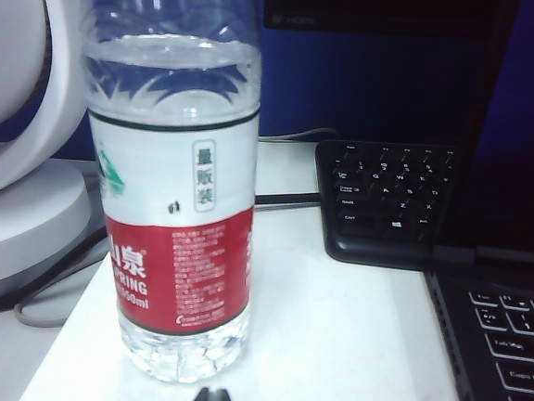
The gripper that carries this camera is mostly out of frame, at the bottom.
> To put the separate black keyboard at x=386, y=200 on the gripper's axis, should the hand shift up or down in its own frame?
For pointing at the separate black keyboard at x=386, y=200, the required vertical shift in gripper coordinates is down.
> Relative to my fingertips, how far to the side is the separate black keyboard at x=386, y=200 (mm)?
Just about 105 mm to the right.
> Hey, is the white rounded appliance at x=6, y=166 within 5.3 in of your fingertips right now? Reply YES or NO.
NO
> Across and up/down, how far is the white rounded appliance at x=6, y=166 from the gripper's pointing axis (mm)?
Shift 180 mm to the left and 38 mm down.
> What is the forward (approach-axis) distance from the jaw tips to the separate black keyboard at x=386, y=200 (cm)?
The separate black keyboard at x=386, y=200 is 21.9 cm ahead.
